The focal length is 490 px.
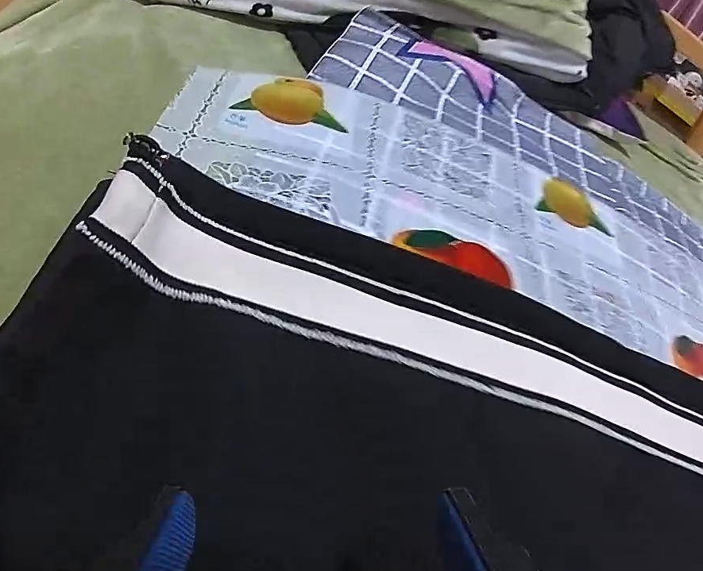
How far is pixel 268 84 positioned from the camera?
1.179ft

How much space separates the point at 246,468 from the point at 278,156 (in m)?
0.21

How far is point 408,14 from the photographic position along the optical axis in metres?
0.49

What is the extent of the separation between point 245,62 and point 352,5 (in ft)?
0.52

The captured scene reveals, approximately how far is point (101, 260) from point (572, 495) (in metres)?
0.23

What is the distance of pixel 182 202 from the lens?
217 mm

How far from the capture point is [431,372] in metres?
0.22

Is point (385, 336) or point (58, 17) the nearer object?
point (385, 336)

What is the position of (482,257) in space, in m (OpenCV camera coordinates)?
(0.083, -0.019, 0.304)

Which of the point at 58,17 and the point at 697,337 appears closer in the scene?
the point at 697,337

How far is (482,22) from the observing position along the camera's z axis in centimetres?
48.9

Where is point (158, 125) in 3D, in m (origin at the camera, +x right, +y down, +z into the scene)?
(-0.124, -0.110, 0.295)

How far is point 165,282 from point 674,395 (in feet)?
1.00

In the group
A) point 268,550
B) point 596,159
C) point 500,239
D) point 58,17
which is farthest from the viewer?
point 596,159

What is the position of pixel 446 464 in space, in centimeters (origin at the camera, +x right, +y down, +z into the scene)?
(4.0, 7.2, 18.7)

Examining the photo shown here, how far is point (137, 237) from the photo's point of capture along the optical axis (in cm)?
19.7

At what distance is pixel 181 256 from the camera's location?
0.699 ft

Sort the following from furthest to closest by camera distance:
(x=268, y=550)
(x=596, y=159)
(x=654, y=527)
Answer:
(x=596, y=159) → (x=654, y=527) → (x=268, y=550)

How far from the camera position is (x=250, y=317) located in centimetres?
20.7

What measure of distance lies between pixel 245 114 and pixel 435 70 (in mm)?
248

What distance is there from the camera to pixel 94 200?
189 millimetres

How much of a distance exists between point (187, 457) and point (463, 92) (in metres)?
0.47

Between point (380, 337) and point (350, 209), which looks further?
point (350, 209)
